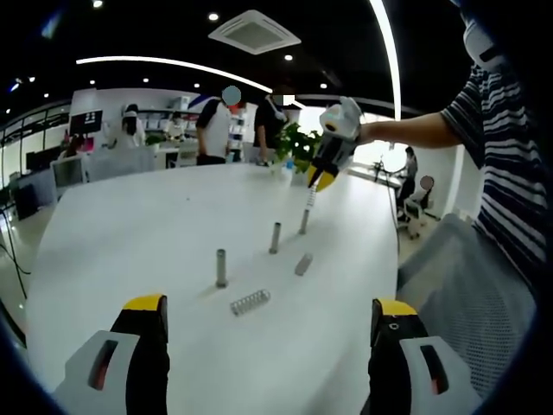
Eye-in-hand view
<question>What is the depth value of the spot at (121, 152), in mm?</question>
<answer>It's 785mm away.</answer>
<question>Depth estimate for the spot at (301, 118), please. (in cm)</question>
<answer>515.3cm from the camera.</answer>
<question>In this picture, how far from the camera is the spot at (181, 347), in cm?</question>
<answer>The camera is 13.5cm from the spot at (181, 347).</answer>
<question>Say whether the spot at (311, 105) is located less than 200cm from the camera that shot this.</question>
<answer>No.</answer>
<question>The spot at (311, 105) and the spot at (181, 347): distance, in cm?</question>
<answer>About 610.0cm.</answer>
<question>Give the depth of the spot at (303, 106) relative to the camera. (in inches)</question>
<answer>198.3in.</answer>
